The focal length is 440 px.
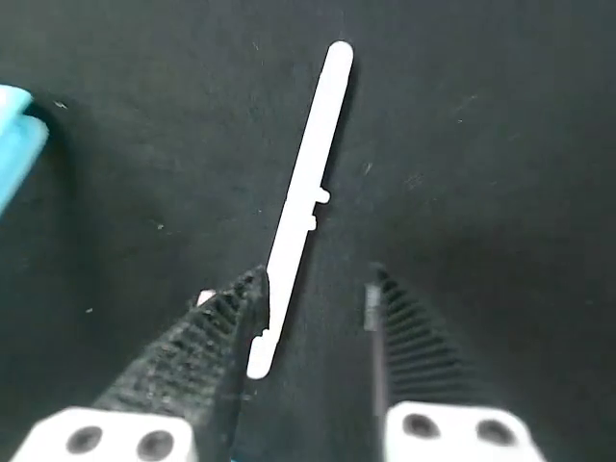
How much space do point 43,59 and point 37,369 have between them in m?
0.136

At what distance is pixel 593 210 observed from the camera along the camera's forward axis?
181mm

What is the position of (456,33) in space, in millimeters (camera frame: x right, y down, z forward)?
(66, -83, 189)

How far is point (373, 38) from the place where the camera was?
191 mm

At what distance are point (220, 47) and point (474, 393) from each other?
0.558ft

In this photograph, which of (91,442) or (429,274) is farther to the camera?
(429,274)

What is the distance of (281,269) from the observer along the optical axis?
182mm

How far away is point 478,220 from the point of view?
0.184 meters

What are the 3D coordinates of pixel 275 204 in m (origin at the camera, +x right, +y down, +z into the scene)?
(-0.012, -0.010, 0.187)

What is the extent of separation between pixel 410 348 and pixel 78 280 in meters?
0.148

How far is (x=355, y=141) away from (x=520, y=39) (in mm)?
83

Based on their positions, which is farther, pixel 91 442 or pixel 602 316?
pixel 602 316

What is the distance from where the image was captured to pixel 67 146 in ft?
0.632

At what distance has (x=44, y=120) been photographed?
0.636 ft

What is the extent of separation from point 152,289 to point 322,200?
8.2 cm

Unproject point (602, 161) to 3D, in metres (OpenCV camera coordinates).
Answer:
(0.125, -0.027, 0.182)

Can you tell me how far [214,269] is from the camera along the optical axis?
7.32 inches

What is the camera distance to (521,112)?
186mm

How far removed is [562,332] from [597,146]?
3.09 inches

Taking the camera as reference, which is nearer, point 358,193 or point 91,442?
point 91,442

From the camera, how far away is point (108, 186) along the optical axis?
0.190 meters
